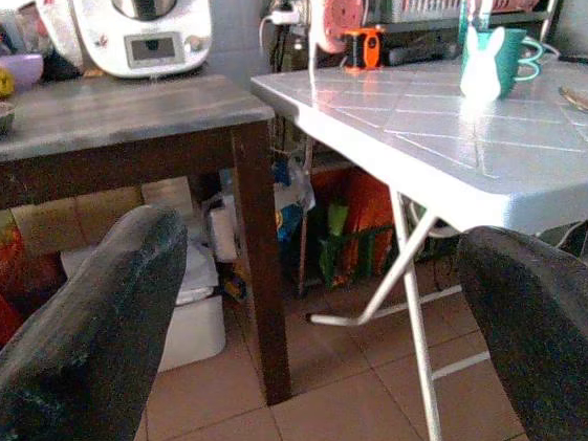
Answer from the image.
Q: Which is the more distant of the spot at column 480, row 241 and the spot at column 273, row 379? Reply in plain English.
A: When the spot at column 480, row 241 and the spot at column 273, row 379 are compared by camera distance, the farther is the spot at column 273, row 379.
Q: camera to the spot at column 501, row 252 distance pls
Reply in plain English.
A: Measured from the camera, the spot at column 501, row 252 is 8.5 centimeters away.
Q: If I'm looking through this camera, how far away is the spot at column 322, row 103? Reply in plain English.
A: Looking through the camera, the spot at column 322, row 103 is about 67.0 centimeters away.
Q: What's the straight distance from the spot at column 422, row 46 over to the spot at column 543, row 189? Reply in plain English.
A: Measured point to point, the spot at column 422, row 46 and the spot at column 543, row 189 are 73.0 centimeters apart.
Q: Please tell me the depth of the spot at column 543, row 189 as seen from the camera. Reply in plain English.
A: The depth of the spot at column 543, row 189 is 34.5 centimeters.
